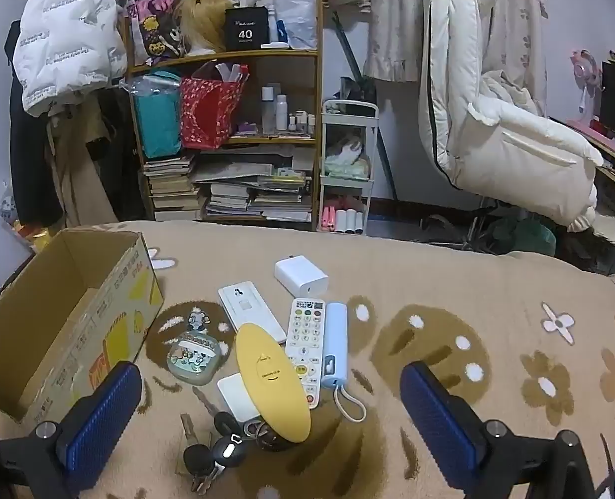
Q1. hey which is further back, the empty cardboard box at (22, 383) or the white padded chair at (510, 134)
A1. Measured from the camera, the farther of the empty cardboard box at (22, 383) and the white padded chair at (510, 134) is the white padded chair.

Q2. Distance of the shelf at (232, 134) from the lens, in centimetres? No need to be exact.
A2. The shelf at (232, 134) has a depth from the camera of 102 centimetres.

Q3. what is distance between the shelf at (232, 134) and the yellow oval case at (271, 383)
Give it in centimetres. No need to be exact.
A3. The yellow oval case at (271, 383) lies at a distance from the shelf at (232, 134) of about 95 centimetres.

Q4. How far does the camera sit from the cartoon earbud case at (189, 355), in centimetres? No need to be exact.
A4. The distance from the camera to the cartoon earbud case at (189, 355) is 29 centimetres.

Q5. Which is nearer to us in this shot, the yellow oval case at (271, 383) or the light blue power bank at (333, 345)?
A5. Of the yellow oval case at (271, 383) and the light blue power bank at (333, 345), the one in front from the camera's view is the yellow oval case.

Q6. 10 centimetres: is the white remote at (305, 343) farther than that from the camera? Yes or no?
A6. yes

